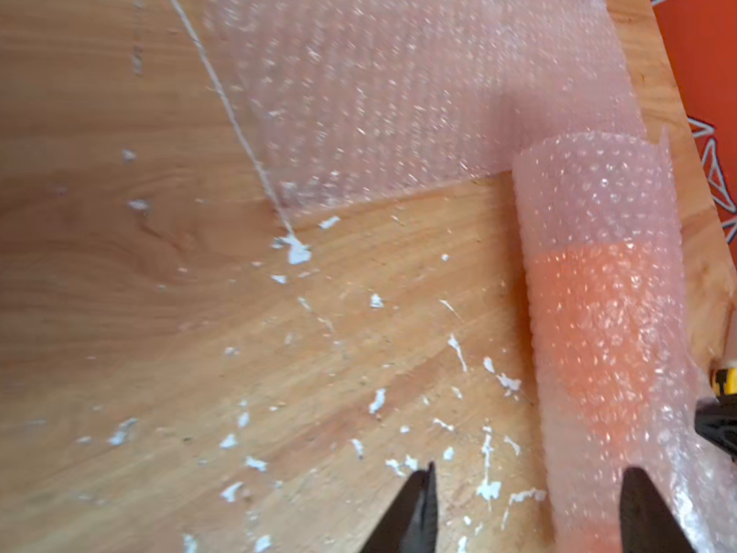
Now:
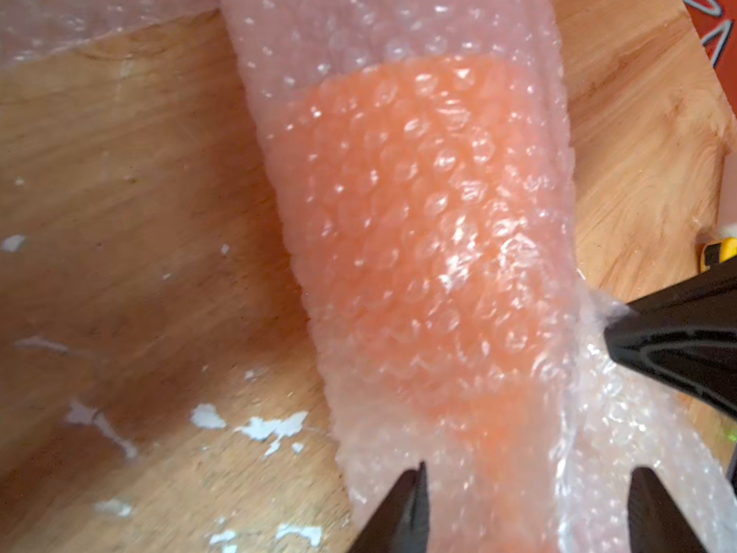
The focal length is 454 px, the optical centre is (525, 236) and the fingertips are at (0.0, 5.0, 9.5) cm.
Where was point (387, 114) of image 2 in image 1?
[595, 261]
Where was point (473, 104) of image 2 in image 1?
[633, 260]
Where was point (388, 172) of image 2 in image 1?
[592, 286]
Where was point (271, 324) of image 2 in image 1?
[514, 328]
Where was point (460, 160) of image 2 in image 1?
[625, 285]
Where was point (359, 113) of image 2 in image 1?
[583, 259]
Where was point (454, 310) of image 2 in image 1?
[614, 355]
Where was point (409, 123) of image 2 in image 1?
[604, 266]
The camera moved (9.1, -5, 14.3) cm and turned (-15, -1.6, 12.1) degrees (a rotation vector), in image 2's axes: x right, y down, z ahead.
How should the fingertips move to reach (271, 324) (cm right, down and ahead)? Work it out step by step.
In image 1: (514, 328)
Lens distortion: small
Without the rotation = (514, 328) rotated by (15, 1.6, -12.1) degrees = (533, 208)
Parallax in x = 533 - 271 = 262 px
Pixels from centre = 533 - 525 = 8 px
Depth = (focal length × move right - pixels from centre × move ahead) / parallax = (454 × 9.1 - 8 × 14.3) / 262 = (4131.4 - 114.4) / 262 = 4017 / 262 = 15.3 cm
Right of the camera ≈ -8.6 cm
Down from the camera ≈ 2.8 cm
From the fingertips = (right, down, depth) - fingertips = (-8.6, 2.8, 15.3) - (0.0, 5.0, 9.5) = (-8.6, -2.2, 5.8) cm
Between the fingers? no
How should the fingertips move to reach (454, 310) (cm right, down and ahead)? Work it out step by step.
In image 1: (614, 355)
Lens distortion: small
Without the rotation = (614, 355) rotated by (15, 1.6, -12.1) degrees = (635, 213)
Parallax in x = 635 - 454 = 181 px
Pixels from centre = 635 - 525 = 110 px
Depth = (focal length × move right - pixels from centre × move ahead) / parallax = (454 × 9.1 - 110 × 14.3) / 181 = (4131.4 - 1573) / 181 = 2558.4 / 181 = 14.1 cm
Right of the camera = (x - centre x) × depth / focal length = (454 - 525) × 14.1 / 454 = -2.2 cm
Down from the camera = (y - centre y) × depth / focal length = (310 - 236) × 14.1 / 454 = 2.3 cm
From the fingertips = (right, down, depth) - fingertips = (-2.2, 2.3, 14.1) - (0.0, 5.0, 9.5) = (-2.2, -2.7, 4.6) cm
Between the fingers? no
